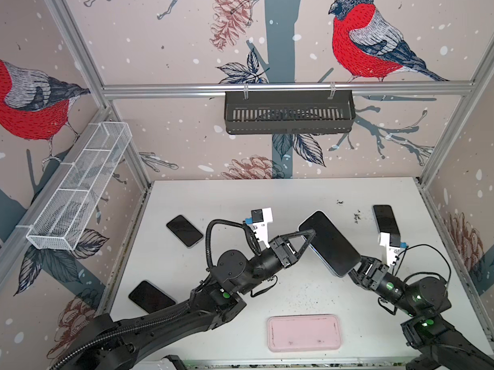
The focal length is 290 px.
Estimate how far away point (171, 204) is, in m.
1.185
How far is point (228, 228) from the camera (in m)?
0.657
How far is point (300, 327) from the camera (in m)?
0.829
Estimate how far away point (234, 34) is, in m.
0.873
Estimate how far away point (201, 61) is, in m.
0.929
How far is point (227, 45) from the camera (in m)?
0.893
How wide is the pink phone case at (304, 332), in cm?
9.3
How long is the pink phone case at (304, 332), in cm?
20.5
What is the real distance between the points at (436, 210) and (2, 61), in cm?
143.5
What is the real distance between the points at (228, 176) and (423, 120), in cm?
79.4
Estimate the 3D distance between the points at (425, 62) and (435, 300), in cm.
75.8
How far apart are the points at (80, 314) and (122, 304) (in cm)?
11.2
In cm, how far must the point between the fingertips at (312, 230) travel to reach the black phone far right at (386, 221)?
57.2
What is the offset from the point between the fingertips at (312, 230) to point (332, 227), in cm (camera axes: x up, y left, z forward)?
0.8, -4.5, 0.3
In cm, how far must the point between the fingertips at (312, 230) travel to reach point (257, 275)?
15.6
